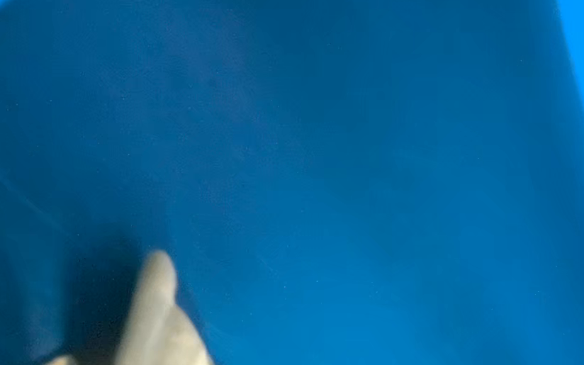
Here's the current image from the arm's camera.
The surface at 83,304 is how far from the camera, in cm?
10

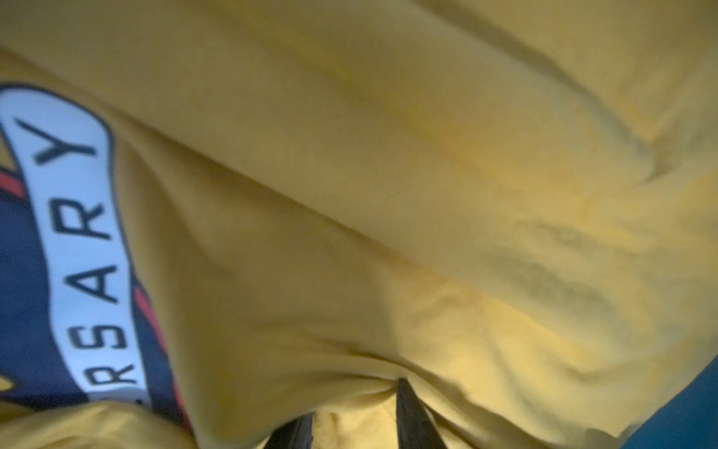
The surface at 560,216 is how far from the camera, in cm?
9

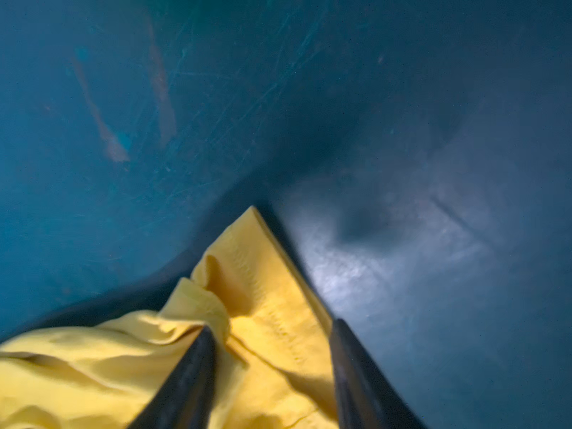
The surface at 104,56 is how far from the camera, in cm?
11

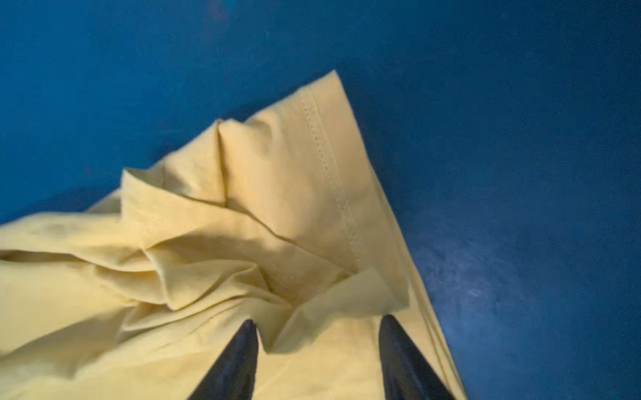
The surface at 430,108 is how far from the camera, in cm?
12

